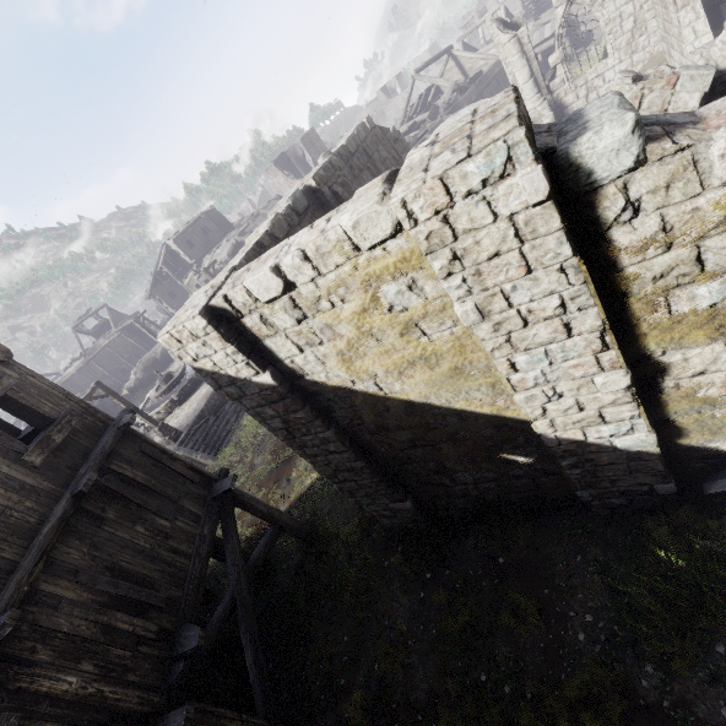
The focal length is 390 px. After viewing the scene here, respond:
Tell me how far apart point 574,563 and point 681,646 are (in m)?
1.81

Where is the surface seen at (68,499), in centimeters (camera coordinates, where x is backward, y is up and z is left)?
(-711, -239, 517)

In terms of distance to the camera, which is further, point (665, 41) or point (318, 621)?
point (665, 41)

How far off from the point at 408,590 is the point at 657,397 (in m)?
6.74

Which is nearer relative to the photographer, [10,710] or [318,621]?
[10,710]

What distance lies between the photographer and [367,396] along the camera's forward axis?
6549mm

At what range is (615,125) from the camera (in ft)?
10.2

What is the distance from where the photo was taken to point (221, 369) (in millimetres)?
6637

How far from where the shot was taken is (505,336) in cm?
455

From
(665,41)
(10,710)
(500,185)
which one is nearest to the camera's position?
(500,185)

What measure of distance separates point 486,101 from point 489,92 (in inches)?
1298

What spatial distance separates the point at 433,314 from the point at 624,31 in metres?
20.2

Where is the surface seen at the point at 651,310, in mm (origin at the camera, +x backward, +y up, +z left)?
(-4172, 573, -3144)

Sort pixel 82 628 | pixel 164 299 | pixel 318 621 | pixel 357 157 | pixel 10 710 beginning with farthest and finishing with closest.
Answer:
1. pixel 164 299
2. pixel 357 157
3. pixel 318 621
4. pixel 82 628
5. pixel 10 710

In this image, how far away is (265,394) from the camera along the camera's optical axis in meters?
6.82

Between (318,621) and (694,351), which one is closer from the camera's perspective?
(694,351)

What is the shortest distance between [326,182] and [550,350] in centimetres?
715

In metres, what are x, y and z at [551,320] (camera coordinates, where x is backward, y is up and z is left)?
(-4.24, 0.47, -2.07)

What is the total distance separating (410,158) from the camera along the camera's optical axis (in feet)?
14.0

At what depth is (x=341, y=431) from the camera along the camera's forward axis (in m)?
7.41

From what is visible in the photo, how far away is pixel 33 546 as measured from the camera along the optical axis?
250 inches

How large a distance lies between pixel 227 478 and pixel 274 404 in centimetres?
418

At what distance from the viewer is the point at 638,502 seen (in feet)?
20.7
